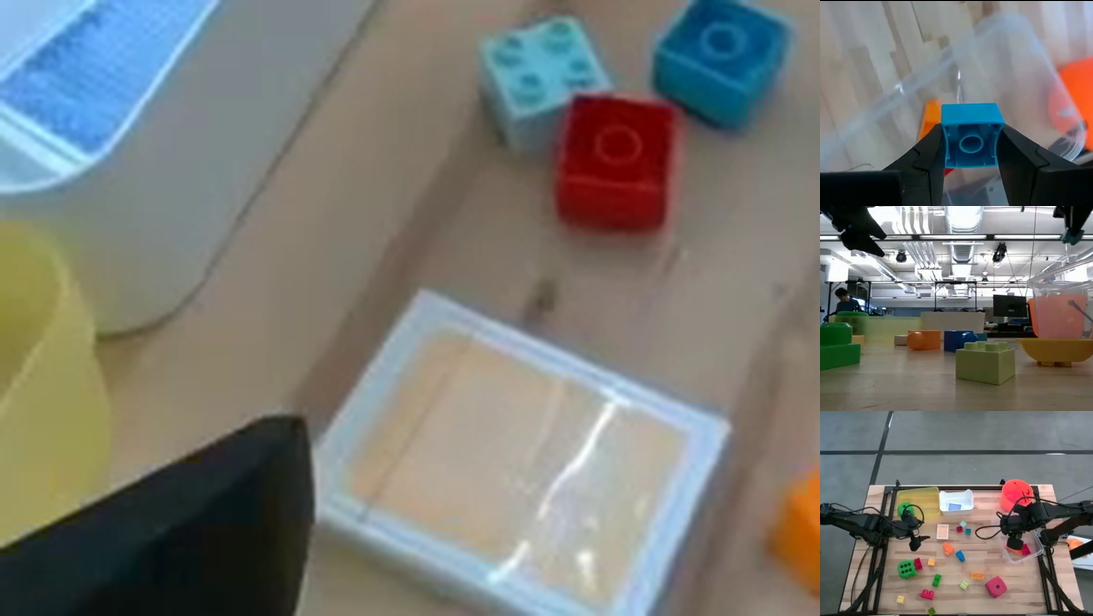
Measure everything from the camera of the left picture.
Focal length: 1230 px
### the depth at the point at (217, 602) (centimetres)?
9.2 centimetres

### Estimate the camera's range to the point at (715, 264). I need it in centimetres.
34.9 centimetres

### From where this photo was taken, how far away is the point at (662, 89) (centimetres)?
37.0 centimetres

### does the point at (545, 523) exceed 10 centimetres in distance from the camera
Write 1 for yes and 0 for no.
1

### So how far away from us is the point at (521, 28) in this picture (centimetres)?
37.3 centimetres

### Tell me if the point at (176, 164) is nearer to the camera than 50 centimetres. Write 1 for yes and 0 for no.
1

